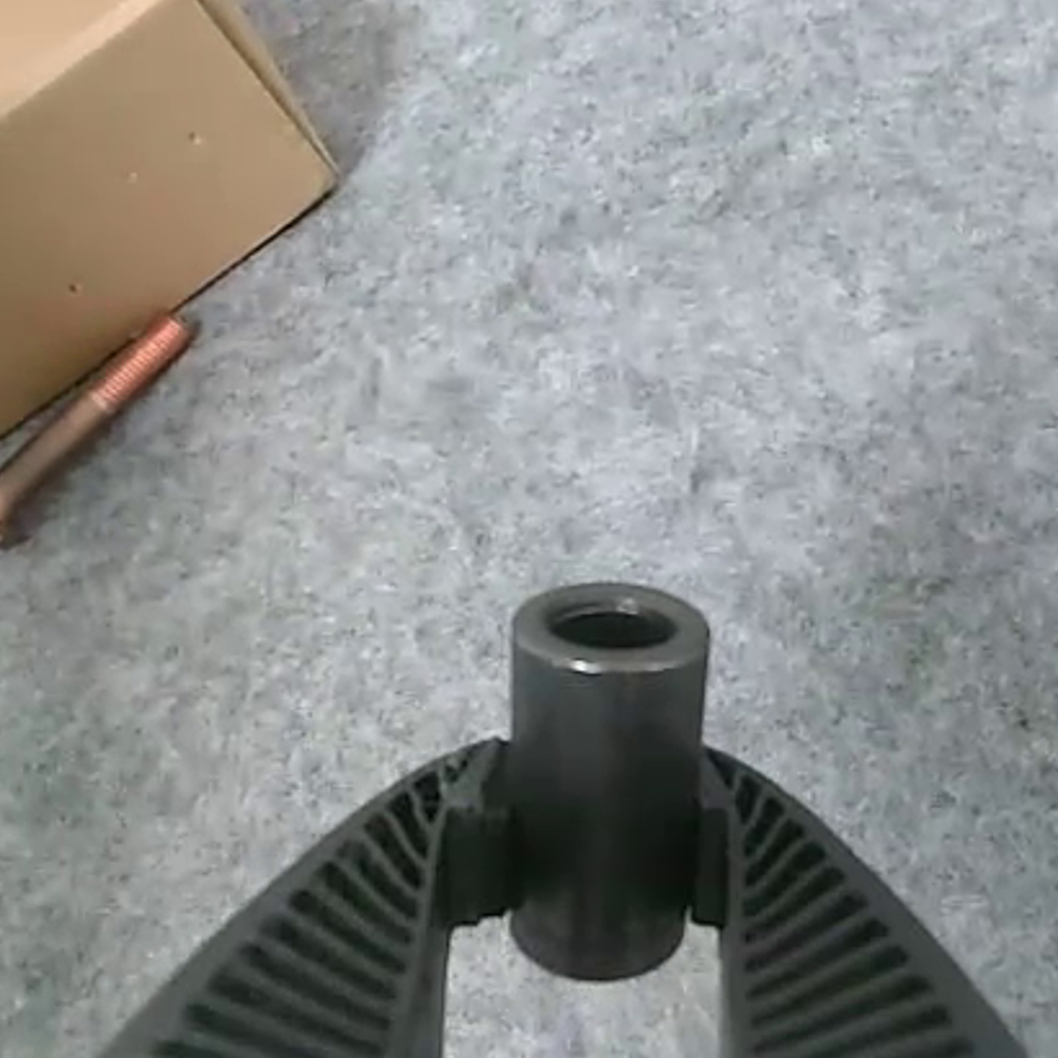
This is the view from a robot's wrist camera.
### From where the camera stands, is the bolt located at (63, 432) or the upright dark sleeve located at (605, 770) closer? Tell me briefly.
It's the upright dark sleeve.

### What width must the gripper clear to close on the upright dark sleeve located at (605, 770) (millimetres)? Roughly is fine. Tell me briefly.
Approximately 20 mm.

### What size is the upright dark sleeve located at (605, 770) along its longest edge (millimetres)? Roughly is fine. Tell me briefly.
Around 43 mm, longest side.

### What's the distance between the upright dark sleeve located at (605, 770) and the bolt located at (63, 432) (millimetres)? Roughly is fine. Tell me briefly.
About 230 mm.

